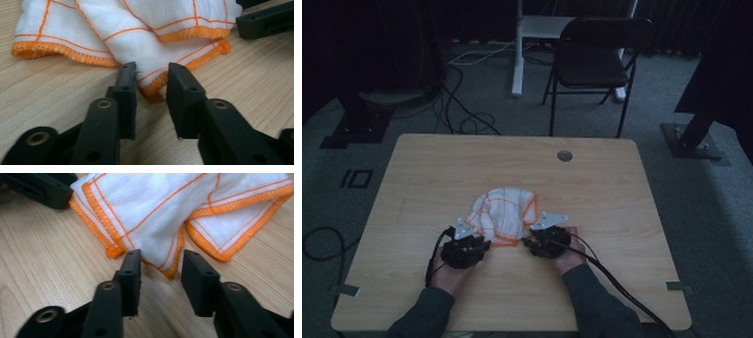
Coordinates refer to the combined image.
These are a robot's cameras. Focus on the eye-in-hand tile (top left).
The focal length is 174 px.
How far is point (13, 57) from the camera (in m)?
0.112
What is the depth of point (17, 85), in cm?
10.4
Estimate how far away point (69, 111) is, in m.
0.101
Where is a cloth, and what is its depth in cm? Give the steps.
Position in the image: (134, 12)
Edges: (14, 37), (226, 37)
Size in the image = 226 − 14 = 212 px
True size ≈ 14.5 cm
Distance from the camera = focal length × true size / size in the image = 174 × 14.5 / 212 = 11.9 cm
